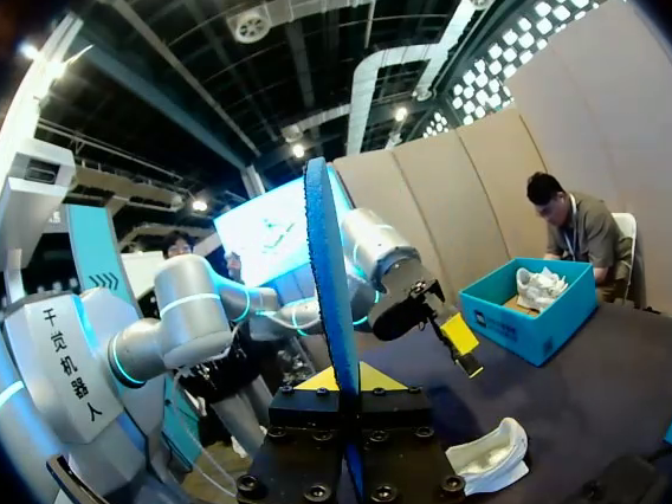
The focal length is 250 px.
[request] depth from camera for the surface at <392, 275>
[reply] About 14.3 in from the camera.
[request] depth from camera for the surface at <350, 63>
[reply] About 140.7 in from the camera.
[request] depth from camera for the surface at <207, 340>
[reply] About 14.1 in from the camera.
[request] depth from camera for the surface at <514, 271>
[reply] About 30.0 in from the camera.
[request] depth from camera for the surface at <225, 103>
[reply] About 135.3 in from the camera.
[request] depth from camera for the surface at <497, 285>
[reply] About 29.9 in from the camera.
